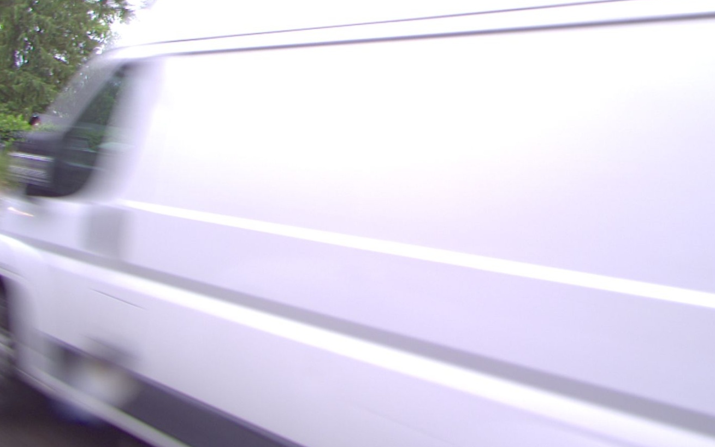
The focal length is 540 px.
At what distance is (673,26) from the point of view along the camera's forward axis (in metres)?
1.30

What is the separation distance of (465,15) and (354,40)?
46cm

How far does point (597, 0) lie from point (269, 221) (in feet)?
4.32

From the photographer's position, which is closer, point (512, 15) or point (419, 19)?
point (512, 15)

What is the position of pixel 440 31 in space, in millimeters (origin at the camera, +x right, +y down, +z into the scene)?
(263, -581, 1652)

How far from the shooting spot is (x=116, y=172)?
2605mm

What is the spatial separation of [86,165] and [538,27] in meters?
2.29

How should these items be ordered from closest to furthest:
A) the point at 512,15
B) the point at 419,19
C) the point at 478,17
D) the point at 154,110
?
the point at 512,15 < the point at 478,17 < the point at 419,19 < the point at 154,110

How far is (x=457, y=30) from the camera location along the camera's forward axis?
1.59 metres

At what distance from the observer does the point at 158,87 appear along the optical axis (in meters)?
2.58

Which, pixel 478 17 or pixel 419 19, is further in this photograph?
pixel 419 19

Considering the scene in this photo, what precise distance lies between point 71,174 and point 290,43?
153cm

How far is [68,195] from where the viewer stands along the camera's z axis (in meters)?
2.96

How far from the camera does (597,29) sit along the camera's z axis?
1275mm

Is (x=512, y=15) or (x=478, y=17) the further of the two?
(x=478, y=17)

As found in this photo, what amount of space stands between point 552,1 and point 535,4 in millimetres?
51

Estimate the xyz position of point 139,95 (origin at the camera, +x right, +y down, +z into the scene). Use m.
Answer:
(-1.00, -0.57, 2.60)

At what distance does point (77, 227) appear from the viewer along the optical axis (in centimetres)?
280

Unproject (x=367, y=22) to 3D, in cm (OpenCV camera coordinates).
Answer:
(4, -68, 189)

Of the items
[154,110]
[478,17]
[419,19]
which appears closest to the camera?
[478,17]

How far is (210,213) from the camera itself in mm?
2237

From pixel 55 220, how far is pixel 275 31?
1.60 m

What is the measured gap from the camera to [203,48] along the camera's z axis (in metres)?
2.40
